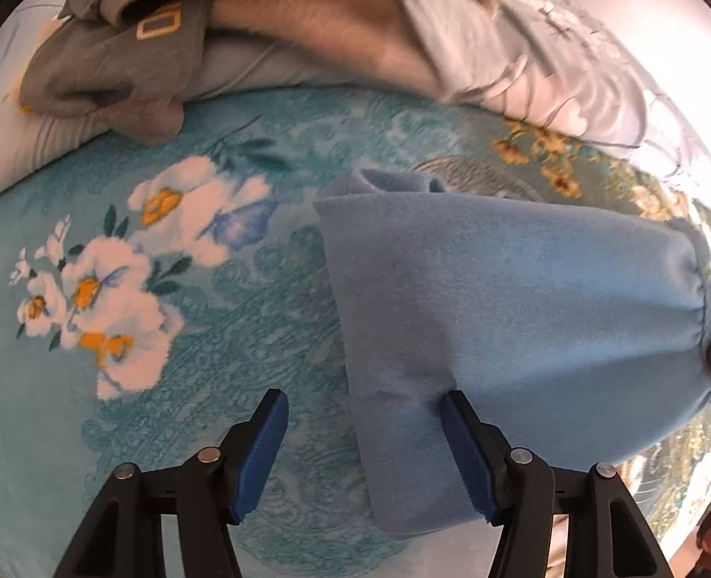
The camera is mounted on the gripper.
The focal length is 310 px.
true distance pixel (238, 371) to the floral blanket seen at (106, 411) - 0.084 m
camera range to the doubled blue garment seen at (507, 306) - 0.113 m
estimated depth of the floral blanket seen at (106, 411) - 0.115 m
pixel (238, 371) depth (from camera) - 0.132 m
shallower of pixel (422, 345) and pixel (512, 529) - pixel (512, 529)
range the doubled blue garment seen at (507, 306) to pixel (422, 345) - 0.039 m
depth of pixel (592, 252) - 0.118 m
pixel (123, 405) depth estimate - 0.117 m
